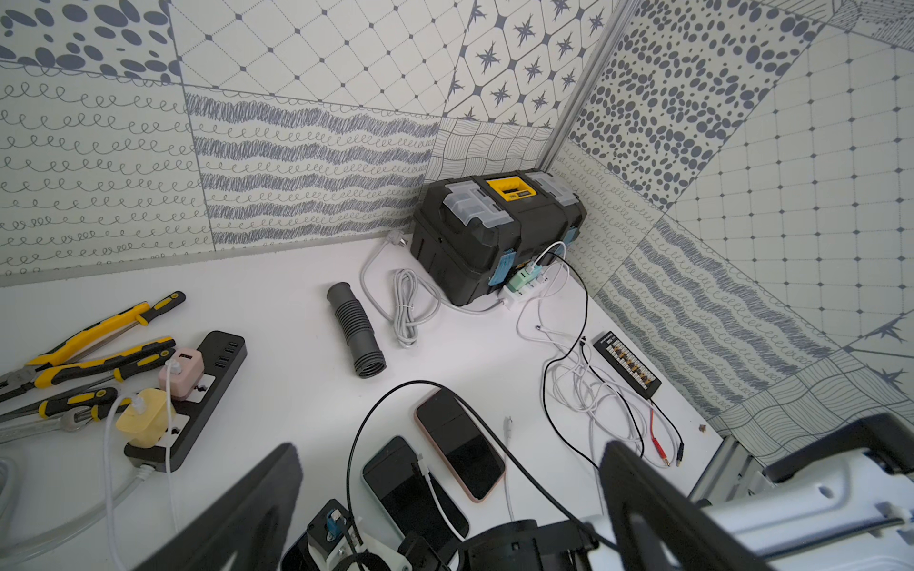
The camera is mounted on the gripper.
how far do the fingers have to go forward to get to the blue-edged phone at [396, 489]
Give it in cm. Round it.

Something like 19 cm.

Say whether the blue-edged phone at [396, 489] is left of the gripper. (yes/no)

Yes

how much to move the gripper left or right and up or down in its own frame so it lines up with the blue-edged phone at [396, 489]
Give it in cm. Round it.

Move the gripper 7 cm to the left and 33 cm down.

